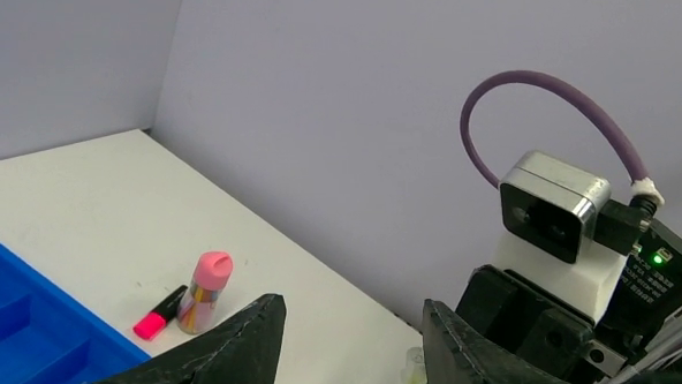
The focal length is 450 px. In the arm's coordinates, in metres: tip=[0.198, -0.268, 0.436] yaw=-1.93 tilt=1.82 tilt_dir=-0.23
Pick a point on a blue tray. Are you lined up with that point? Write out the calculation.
Blue tray: pixel (65, 359)
Going straight down, the gripper lands: below the picture
Gap right in the picture ≈ -0.159 m
Gap up in the picture ≈ 0.200 m
Picture right, in the arm's axes = (cos(yaw), sin(yaw)) = (cos(-1.93), sin(-1.93)) = (-0.352, -0.936)
Picture up, in the arm's axes = (-sin(yaw), cos(yaw)) = (0.936, -0.352)
Move = gap right × picture right + gap up × picture up = -0.159 × (-0.352, -0.936) + 0.200 × (0.936, -0.352) = (0.243, 0.078) m
Target = tip + move = (0.198, -0.268) + (0.243, 0.078) = (0.441, -0.190) m
Length of the move = √(0.243² + 0.078²) = 0.255 m
Lined up (within 0.02 m)? 0.255 ≥ 0.02, so no
